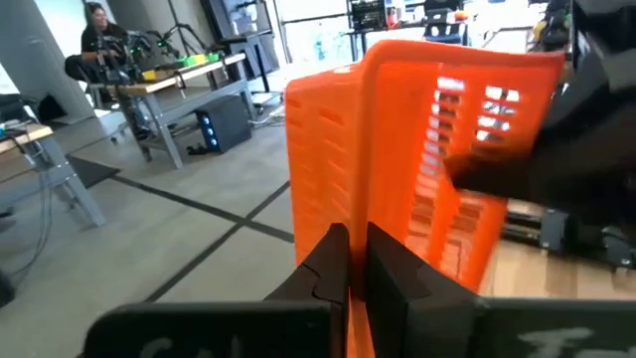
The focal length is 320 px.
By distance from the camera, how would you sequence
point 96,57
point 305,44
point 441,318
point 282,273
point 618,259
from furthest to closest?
1. point 305,44
2. point 96,57
3. point 282,273
4. point 618,259
5. point 441,318

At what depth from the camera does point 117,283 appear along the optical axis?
205.4 centimetres

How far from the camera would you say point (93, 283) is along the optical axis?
2097 millimetres

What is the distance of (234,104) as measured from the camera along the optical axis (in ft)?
11.983

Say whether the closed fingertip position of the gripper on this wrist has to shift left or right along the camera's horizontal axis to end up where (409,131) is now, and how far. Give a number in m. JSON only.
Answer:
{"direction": "right", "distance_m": 0.037}

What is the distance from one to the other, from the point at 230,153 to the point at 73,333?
2.197m

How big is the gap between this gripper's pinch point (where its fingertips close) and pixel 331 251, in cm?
2.8

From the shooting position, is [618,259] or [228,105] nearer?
[618,259]

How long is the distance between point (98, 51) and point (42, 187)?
1.715 metres

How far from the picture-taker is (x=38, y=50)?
496.4cm

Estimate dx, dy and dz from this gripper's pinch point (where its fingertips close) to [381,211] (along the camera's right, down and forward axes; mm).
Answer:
(23, -3, 65)

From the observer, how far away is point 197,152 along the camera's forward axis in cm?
379.1

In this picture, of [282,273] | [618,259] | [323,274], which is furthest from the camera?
[282,273]

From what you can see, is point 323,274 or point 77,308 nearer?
point 323,274

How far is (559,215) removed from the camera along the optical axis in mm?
629

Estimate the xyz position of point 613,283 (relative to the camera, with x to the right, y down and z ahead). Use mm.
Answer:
(474, 164, 515)

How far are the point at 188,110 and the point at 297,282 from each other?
146.56 inches

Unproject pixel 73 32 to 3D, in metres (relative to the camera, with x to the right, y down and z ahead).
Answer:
(-4.001, -2.418, 5.135)

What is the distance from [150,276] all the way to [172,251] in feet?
0.788

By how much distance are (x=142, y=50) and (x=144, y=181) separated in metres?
1.361

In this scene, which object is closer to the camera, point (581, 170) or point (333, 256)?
point (333, 256)

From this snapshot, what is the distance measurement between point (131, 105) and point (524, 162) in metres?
4.049

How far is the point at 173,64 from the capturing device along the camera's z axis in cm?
331.2

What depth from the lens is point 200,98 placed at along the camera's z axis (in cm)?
348.1

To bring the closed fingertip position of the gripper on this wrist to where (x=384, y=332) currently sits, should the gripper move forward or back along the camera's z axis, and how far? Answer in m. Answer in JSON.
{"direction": "back", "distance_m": 0.036}

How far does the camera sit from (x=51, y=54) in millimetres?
5039

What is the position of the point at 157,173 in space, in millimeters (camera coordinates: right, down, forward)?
(-1772, -94, 3474)
